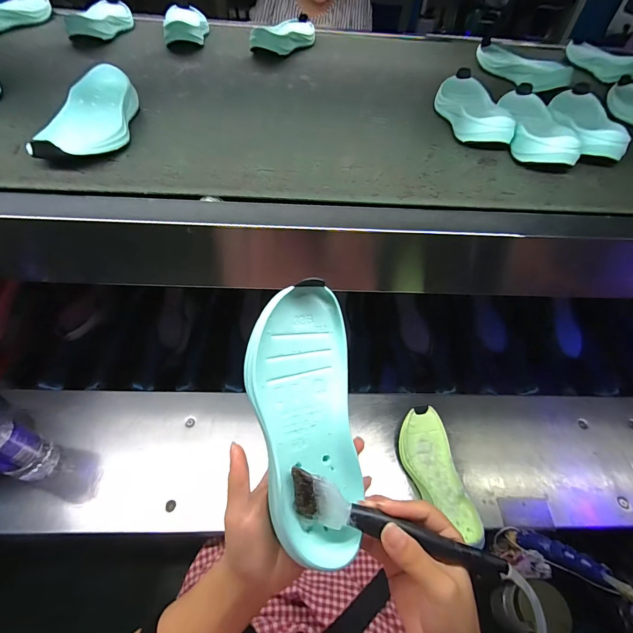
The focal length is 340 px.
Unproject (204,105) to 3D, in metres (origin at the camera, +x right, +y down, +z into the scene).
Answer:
(-0.179, -0.336, 0.540)

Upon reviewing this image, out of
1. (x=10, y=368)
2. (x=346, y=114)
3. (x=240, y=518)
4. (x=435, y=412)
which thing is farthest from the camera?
(x=10, y=368)

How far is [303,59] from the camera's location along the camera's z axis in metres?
0.705

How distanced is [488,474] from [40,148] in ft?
2.677

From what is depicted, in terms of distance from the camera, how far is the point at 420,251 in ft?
2.495

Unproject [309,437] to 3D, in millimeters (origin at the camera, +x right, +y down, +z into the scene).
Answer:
(-6, 102, 285)

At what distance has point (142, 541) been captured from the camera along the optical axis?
0.894 metres

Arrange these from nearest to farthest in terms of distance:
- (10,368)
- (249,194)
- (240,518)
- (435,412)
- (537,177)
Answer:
(240,518)
(249,194)
(537,177)
(435,412)
(10,368)

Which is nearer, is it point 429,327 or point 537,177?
point 537,177

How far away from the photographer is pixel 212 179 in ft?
1.320

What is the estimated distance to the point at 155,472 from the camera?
0.598 m

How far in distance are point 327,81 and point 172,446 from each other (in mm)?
733

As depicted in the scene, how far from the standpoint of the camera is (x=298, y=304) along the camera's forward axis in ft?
0.958

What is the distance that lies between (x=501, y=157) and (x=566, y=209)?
0.422ft

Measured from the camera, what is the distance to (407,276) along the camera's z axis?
0.790 metres

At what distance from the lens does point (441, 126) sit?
0.538m

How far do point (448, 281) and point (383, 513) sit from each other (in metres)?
0.634

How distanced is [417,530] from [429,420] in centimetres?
40.2

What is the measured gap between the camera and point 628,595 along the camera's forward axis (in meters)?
0.393

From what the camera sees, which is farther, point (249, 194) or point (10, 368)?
point (10, 368)

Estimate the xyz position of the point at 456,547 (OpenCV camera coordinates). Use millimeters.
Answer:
(105, 173, 253)

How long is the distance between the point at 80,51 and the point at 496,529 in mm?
1184

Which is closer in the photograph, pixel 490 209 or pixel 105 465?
pixel 490 209
